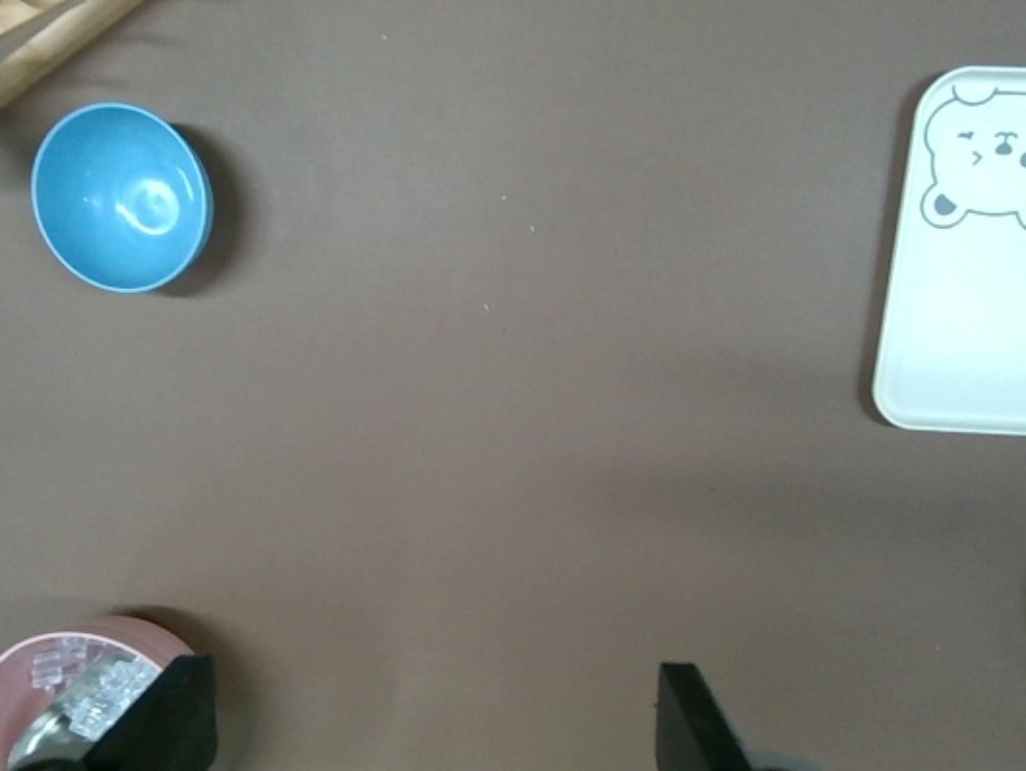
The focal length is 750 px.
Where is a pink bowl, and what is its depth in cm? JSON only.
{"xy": [8, 702], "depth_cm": 63.8}
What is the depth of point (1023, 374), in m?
0.58
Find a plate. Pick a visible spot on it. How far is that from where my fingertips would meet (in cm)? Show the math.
Where the fingertips would meet: pixel (439, 703), depth ≈ 16.4 cm
Plate: pixel (990, 332), depth ≈ 57.7 cm
Forward = object depth - fingertip depth = 57.7 - 16.4 = 41.3 cm
Right of the fingertips ≈ 40.1 cm
Down from the fingertips ≈ -13.0 cm
Total distance = sqrt(forward^2 + right^2 + down^2) = sqrt(41.3^2 + 40.1^2 + (-13.0)^2) = 59.0 cm
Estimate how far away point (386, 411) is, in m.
0.62
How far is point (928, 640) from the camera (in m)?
0.63
